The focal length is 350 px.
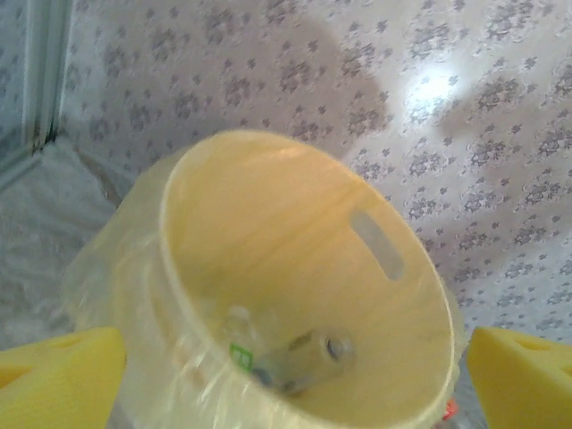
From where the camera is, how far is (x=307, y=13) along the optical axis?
427 mm

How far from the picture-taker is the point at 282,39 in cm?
45.0

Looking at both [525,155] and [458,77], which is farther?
[525,155]

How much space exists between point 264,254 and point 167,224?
0.781 ft

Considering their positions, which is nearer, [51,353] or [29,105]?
[51,353]

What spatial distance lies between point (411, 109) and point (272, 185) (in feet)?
0.788

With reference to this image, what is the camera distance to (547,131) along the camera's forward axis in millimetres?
469

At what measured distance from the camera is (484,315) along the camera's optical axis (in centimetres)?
72.5

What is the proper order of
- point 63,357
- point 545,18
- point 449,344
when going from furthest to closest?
point 545,18
point 449,344
point 63,357

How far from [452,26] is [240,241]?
0.360 meters

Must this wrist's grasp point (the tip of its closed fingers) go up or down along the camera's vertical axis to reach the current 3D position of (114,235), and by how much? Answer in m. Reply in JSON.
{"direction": "up", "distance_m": 0.023}

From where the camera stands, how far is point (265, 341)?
1.575 feet

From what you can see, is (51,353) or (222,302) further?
(222,302)

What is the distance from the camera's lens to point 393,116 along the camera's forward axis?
0.491 meters

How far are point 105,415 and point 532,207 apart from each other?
0.631 meters

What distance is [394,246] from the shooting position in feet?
1.224

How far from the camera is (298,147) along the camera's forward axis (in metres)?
0.354

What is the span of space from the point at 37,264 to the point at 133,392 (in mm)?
342

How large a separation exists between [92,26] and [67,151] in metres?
0.206

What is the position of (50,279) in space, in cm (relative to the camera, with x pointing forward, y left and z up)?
(43.7, 30.2, -8.1)

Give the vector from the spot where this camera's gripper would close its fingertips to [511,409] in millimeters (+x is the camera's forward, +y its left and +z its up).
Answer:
(-17, -47, -7)

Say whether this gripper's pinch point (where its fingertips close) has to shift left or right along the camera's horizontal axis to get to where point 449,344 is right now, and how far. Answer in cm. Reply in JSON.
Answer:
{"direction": "right", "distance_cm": 12.8}

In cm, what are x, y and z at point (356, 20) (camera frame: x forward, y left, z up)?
(42.3, -8.0, 23.7)

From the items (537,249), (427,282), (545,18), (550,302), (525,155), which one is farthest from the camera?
(550,302)

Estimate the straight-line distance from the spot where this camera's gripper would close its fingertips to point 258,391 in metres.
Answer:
0.102

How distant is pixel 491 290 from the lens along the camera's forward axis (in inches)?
26.57

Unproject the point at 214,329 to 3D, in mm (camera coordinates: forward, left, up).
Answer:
(449, 98, -147)
